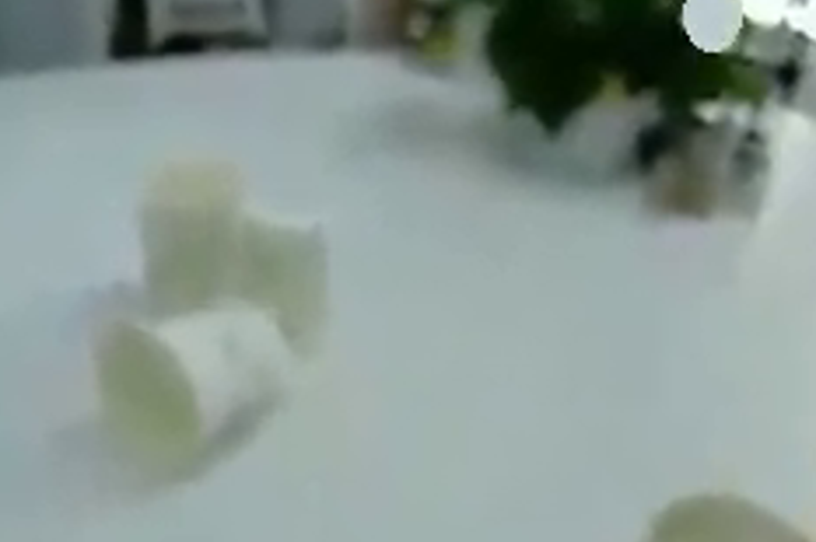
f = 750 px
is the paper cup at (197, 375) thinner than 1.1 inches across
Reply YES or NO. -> NO
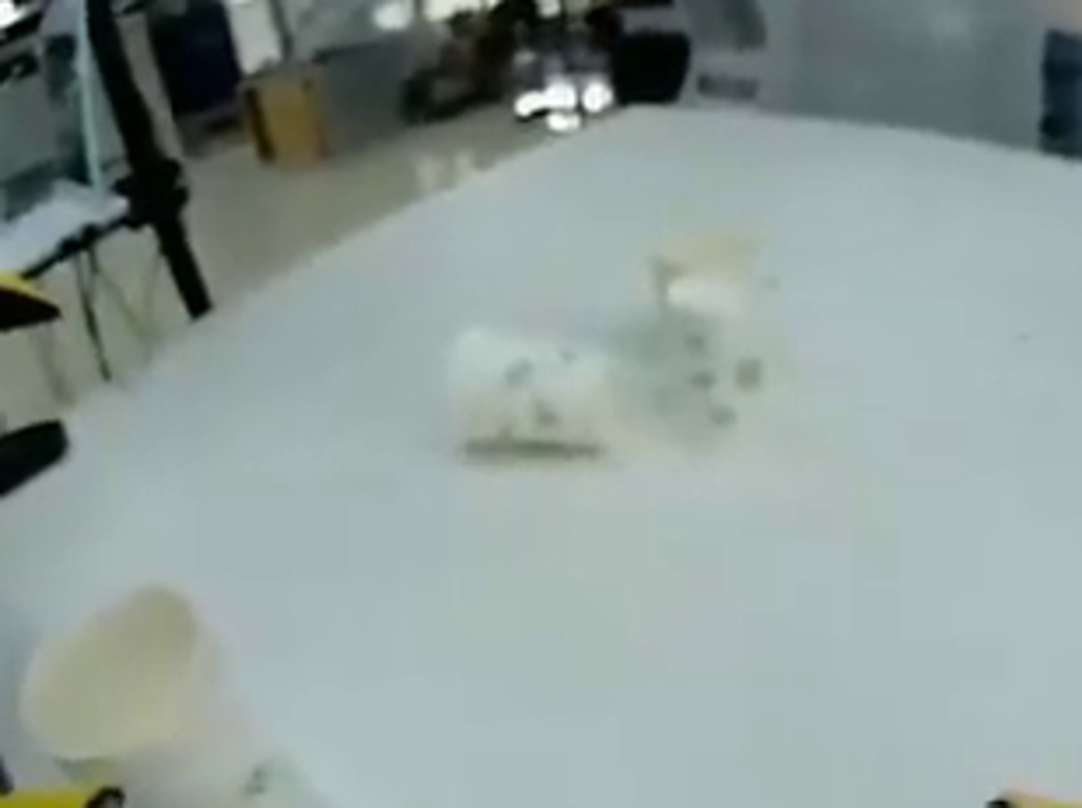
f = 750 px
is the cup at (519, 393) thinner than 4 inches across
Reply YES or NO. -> YES
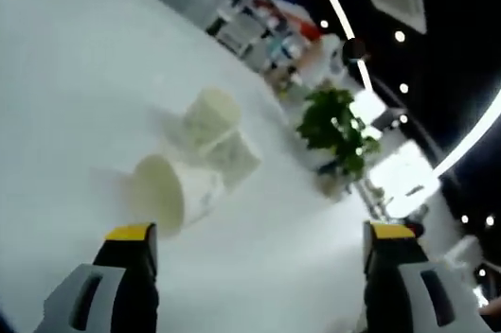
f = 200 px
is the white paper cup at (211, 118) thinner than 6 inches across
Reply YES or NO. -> YES
